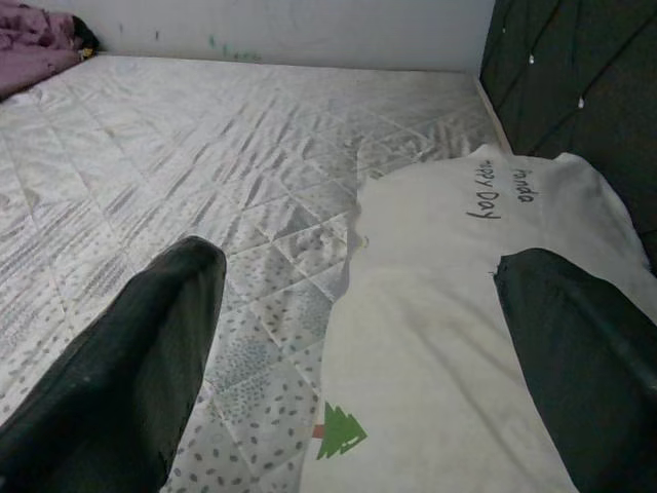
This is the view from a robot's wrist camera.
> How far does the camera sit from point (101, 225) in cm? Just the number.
68.4
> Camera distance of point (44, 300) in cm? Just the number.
55.6
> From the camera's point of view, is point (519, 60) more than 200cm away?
no
